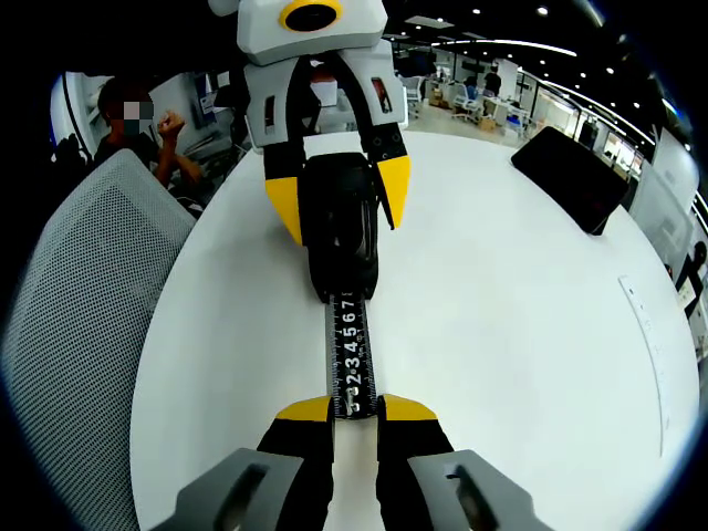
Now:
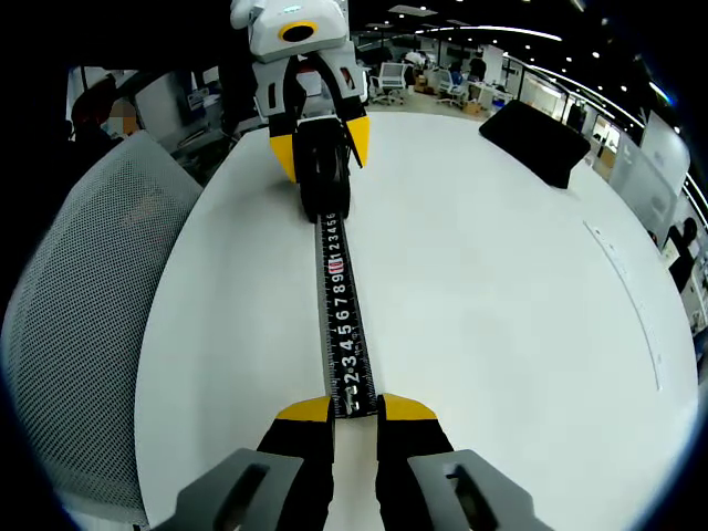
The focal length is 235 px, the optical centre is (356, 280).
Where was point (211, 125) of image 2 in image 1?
[221, 132]
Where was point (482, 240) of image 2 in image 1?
[523, 328]
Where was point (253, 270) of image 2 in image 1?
[247, 360]
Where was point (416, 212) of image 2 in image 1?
[450, 289]
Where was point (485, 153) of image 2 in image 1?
[520, 192]
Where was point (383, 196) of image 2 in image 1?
[410, 260]
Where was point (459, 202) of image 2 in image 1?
[499, 271]
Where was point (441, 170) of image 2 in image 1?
[478, 220]
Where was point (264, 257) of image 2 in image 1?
[260, 343]
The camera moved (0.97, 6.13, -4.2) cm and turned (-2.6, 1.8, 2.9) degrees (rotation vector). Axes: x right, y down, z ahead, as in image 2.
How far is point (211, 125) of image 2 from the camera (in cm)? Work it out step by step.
In image 1: (221, 132)
Lens distortion: too large to triangulate
Estimated depth ≈ 84.4 cm
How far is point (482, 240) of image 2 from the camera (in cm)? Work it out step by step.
In image 1: (523, 328)
Lens distortion: too large to triangulate
Estimated depth ≈ 19.4 cm
